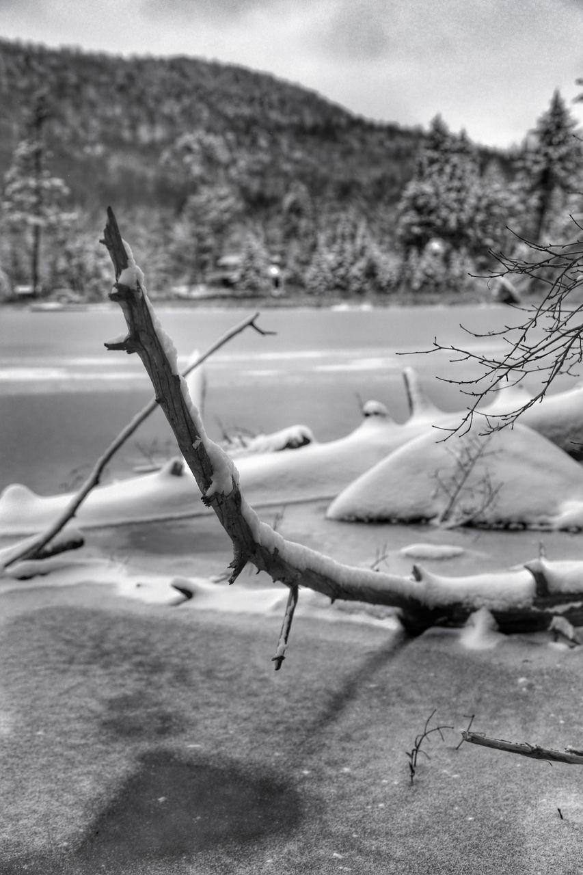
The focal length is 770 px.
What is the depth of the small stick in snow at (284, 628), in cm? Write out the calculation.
Edges: (296, 585), (275, 671)
Actual span ≈ 39.2 cm
Apparent span = √((296 − 275)² + (671 − 585)²) = 89 px
Depth = focal length × actual span / apparent span = 770 × 39.2 / 89 = 339.1 cm
